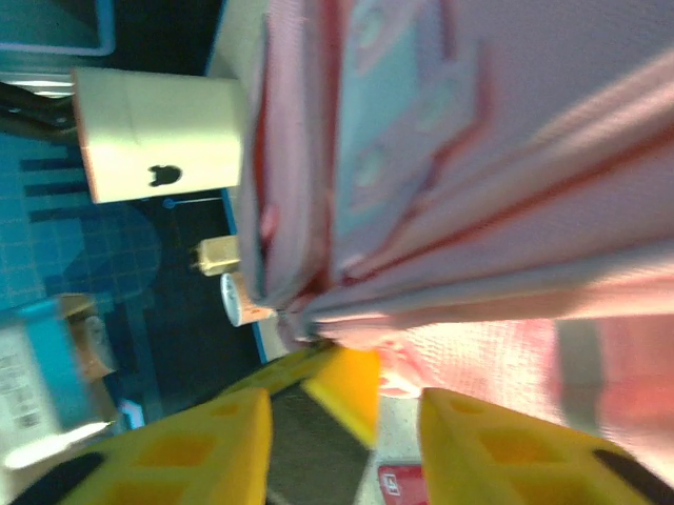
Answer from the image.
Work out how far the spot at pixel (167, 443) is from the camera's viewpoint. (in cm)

Roughly 7.1 centimetres.

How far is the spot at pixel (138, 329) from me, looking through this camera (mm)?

Roughly 678 millimetres.

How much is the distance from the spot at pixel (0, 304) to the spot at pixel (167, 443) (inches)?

Roughly 28.2 inches.

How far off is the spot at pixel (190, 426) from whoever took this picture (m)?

Roughly 0.072 metres.

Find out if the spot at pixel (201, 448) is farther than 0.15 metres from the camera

Nope.

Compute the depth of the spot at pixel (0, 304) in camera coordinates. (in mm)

Roughly 607 millimetres.

